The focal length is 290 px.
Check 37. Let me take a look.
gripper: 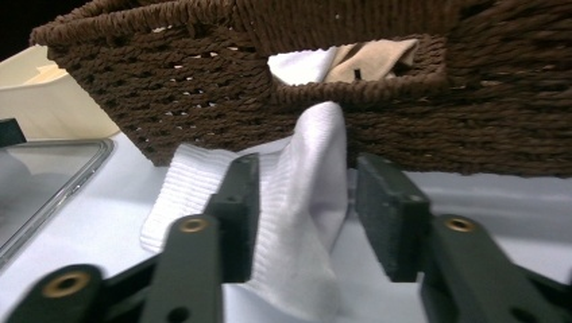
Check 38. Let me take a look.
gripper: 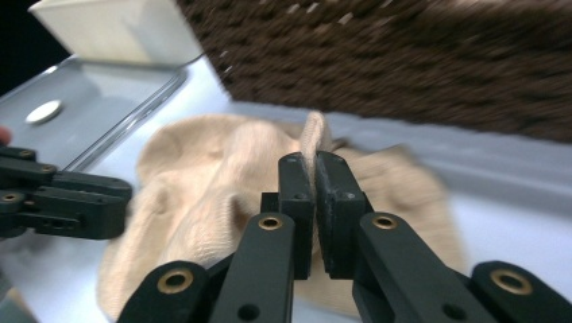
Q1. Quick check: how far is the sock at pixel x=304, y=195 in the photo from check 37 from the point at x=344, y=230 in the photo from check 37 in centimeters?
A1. About 6.8 cm

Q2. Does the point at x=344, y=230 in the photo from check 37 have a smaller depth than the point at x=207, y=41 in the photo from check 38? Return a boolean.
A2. True

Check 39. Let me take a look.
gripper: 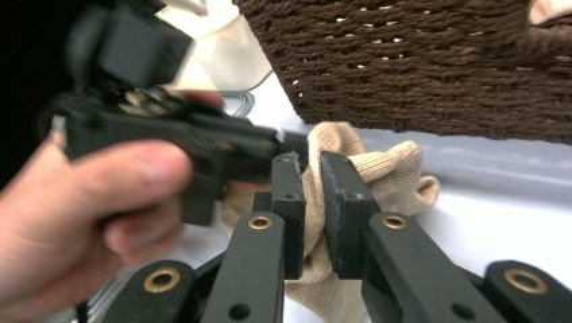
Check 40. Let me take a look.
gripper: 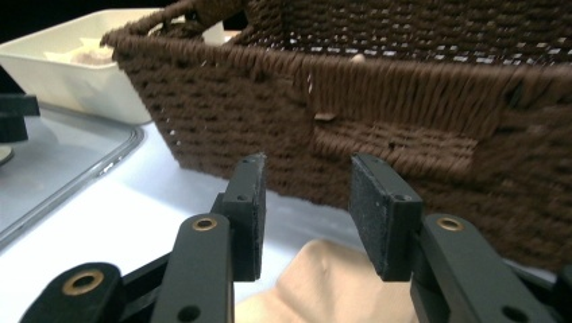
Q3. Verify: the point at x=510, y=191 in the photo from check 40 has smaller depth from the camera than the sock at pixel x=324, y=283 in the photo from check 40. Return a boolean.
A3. True

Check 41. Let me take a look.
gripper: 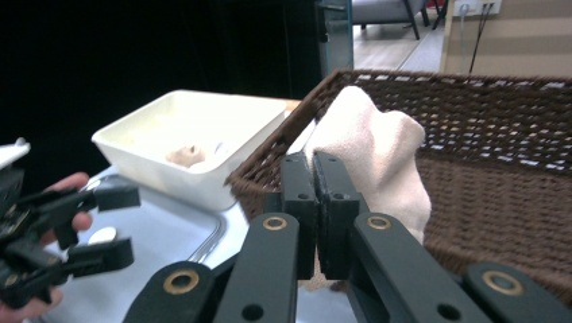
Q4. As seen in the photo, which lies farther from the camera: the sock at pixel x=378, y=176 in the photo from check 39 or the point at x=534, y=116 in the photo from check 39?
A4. The point at x=534, y=116 in the photo from check 39

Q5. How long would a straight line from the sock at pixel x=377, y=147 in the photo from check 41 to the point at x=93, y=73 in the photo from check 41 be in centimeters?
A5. About 124.8 cm

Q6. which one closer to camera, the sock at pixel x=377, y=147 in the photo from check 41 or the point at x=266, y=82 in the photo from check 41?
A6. The sock at pixel x=377, y=147 in the photo from check 41

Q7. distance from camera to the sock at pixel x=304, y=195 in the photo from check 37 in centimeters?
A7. About 9.9 cm

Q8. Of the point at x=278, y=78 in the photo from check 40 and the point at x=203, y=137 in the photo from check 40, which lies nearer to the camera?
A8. The point at x=278, y=78 in the photo from check 40

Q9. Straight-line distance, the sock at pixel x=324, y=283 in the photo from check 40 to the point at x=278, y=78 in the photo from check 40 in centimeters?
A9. About 11.8 cm

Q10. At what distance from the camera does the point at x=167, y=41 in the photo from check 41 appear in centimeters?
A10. About 132.8 cm

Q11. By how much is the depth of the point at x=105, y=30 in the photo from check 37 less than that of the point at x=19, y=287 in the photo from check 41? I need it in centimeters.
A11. 3.1 cm

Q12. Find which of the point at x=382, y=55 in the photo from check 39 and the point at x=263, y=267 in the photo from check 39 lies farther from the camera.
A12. The point at x=382, y=55 in the photo from check 39

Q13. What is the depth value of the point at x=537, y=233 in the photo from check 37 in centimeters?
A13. About 12.7 cm

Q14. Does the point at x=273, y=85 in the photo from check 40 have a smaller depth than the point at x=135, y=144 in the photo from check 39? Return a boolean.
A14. False

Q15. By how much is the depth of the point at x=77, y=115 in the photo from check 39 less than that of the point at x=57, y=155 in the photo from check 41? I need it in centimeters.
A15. 91.9 cm

